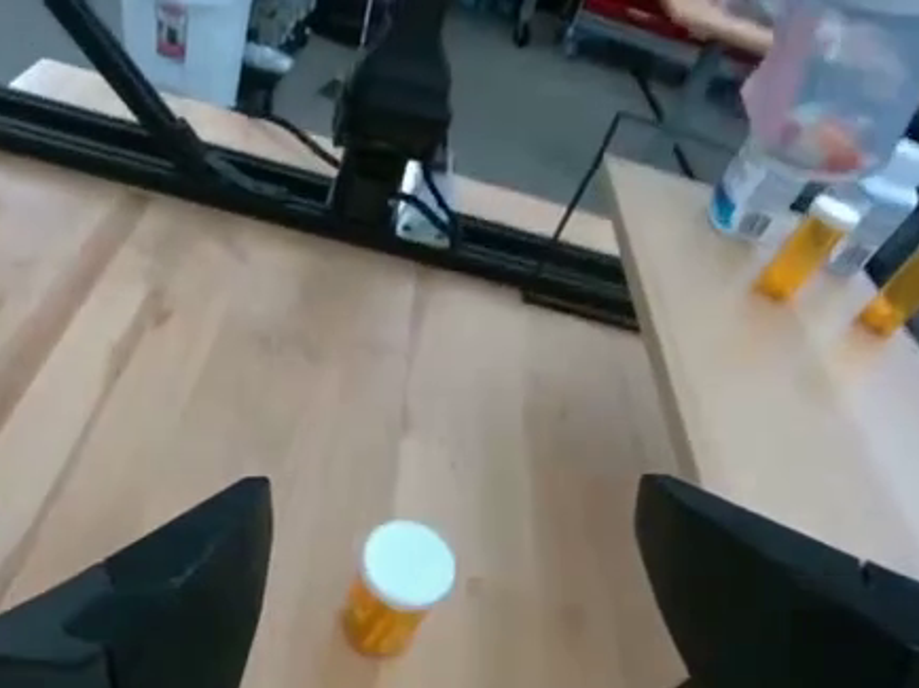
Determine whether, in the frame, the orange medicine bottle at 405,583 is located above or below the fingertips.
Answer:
below
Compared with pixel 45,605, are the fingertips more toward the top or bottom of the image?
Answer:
top
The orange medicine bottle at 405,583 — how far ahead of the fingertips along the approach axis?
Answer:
0.166 metres
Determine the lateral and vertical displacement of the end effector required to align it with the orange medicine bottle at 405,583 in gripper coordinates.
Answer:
0.002 metres left; 0.139 metres down
